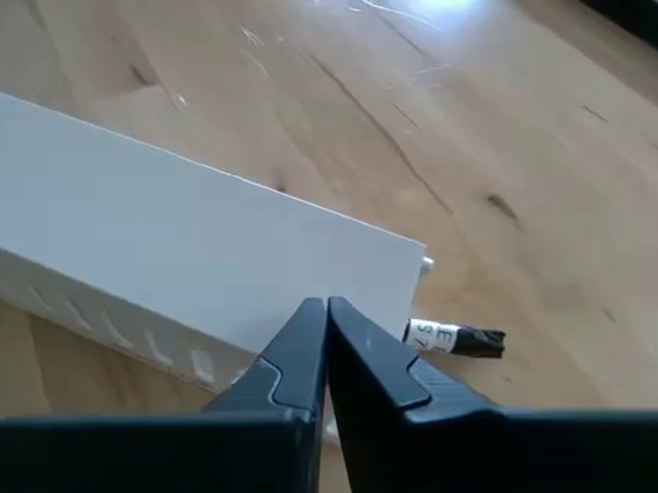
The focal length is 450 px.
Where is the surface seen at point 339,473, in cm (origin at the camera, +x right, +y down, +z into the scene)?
(0.3, 7.1, 13.8)

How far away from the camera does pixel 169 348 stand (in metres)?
0.127

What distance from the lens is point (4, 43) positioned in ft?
0.676

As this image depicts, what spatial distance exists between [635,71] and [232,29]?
0.243 m

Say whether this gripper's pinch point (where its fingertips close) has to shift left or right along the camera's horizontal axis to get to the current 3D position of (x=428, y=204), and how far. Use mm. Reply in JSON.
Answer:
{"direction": "right", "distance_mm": 43}

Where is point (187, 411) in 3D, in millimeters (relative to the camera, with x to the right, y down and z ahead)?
(-45, 52, 136)

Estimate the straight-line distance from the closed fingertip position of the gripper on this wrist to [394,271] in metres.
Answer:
0.034

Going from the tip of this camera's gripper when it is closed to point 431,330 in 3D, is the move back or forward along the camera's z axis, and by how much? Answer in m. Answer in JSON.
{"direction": "forward", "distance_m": 0.055}

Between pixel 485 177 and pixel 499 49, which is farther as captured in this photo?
pixel 499 49

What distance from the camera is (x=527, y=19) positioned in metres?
0.295

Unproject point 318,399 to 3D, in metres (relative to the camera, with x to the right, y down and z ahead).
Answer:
(-0.002, 0.022, 0.064)

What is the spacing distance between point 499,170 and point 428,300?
8.4cm

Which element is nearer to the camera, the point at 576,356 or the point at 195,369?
the point at 195,369

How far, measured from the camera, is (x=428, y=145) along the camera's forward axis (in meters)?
0.218

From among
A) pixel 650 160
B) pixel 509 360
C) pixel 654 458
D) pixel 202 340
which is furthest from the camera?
pixel 650 160

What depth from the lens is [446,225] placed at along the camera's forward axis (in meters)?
0.195

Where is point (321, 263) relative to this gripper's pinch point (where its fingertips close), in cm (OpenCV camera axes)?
(-0.3, -1.4, 2.2)

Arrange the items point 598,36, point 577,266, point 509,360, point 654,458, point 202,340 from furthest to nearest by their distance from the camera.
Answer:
point 598,36, point 577,266, point 509,360, point 202,340, point 654,458

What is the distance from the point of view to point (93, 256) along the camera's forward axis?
120 mm

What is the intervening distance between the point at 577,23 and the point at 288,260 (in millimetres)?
287

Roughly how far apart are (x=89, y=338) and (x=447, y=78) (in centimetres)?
21.8

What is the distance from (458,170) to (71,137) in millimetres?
164

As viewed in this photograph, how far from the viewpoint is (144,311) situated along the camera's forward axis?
0.381 feet

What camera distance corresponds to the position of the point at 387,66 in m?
0.246

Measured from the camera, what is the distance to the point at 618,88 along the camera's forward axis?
0.273 meters

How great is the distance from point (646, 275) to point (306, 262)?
0.525 ft

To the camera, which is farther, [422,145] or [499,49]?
[499,49]
